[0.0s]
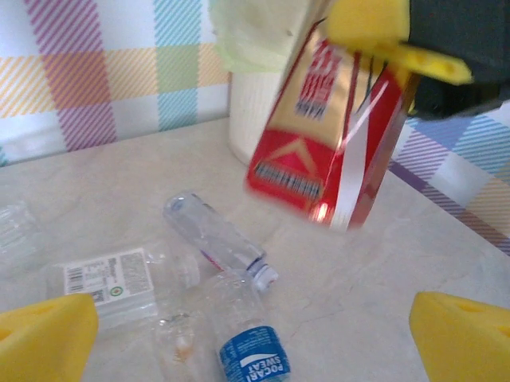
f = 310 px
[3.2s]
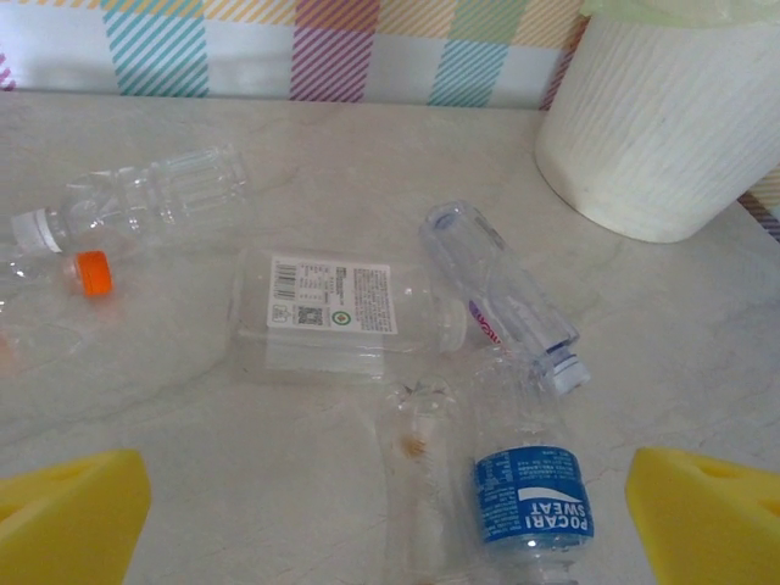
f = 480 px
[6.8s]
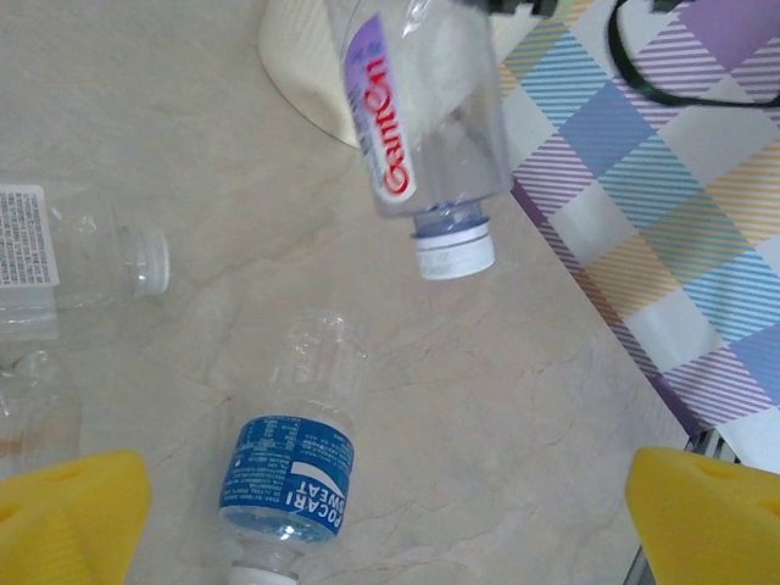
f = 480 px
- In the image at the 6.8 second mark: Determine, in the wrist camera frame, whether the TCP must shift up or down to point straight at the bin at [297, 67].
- Up
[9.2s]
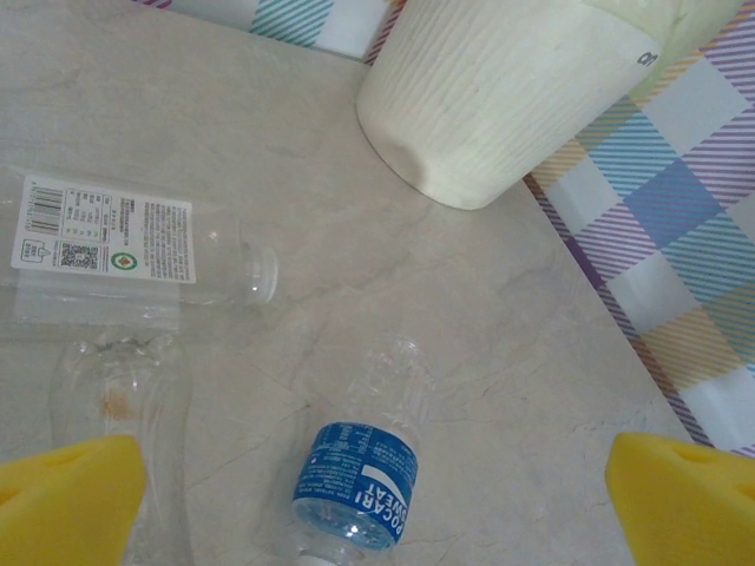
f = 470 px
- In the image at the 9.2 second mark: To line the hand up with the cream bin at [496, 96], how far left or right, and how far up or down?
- 115 mm right, 42 mm up
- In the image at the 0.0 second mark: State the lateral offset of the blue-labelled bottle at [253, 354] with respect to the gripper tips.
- 3 mm right
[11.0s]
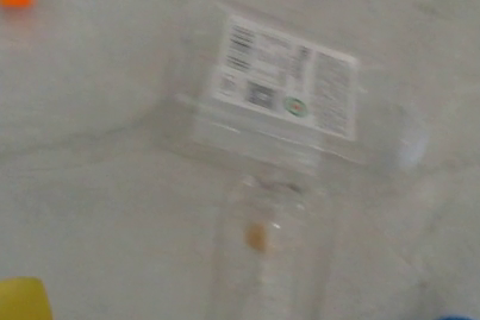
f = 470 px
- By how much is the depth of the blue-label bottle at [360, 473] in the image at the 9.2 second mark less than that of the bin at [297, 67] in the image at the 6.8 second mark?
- 205 mm
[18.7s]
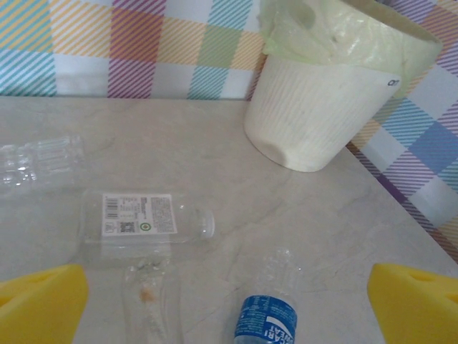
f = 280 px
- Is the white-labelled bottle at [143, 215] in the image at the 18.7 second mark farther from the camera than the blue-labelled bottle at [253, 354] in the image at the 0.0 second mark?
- Yes
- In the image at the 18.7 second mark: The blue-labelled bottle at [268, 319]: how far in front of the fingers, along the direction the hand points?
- 126 mm
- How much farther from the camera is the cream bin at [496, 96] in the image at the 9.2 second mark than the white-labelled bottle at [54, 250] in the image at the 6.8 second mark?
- 196 mm
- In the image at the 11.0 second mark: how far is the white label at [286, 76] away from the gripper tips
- 185 mm
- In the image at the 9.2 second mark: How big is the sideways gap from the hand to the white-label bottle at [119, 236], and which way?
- 137 mm left
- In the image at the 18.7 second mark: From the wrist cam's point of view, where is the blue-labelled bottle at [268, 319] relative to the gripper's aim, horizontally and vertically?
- 44 mm right, 191 mm down
